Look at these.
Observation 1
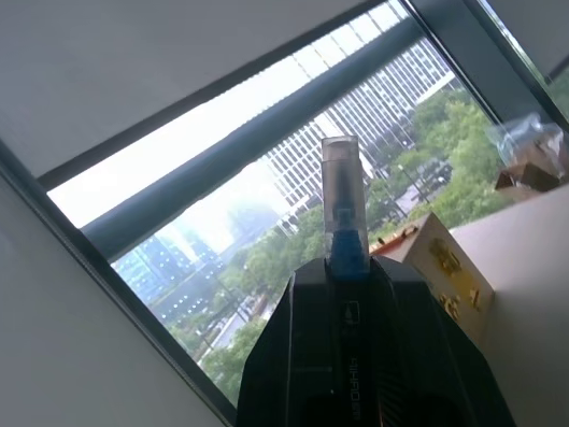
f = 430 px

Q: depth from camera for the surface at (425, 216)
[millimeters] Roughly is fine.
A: 499 mm
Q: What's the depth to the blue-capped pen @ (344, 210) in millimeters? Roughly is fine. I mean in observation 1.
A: 94 mm
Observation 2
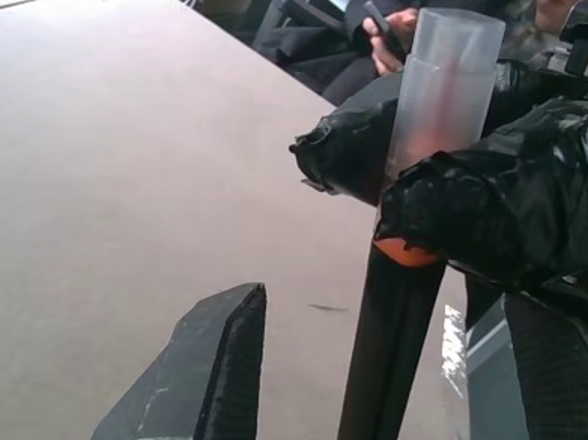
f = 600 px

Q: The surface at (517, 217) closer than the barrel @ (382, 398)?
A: yes
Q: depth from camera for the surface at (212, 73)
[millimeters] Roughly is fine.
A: 517 mm
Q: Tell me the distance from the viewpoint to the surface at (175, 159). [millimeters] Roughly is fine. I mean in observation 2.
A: 376 mm
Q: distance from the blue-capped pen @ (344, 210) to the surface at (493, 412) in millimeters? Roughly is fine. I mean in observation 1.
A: 49 mm
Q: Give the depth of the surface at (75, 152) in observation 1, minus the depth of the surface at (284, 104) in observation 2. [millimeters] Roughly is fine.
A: 139 mm
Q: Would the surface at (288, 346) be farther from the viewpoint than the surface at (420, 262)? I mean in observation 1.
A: no
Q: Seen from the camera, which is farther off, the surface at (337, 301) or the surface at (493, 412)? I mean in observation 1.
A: the surface at (337, 301)
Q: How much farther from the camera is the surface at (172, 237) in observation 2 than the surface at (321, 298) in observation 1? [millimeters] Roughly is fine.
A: 238 mm
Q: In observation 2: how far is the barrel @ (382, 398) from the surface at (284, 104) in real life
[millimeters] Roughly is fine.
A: 473 mm
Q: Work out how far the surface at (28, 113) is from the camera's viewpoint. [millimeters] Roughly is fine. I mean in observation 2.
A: 332 mm
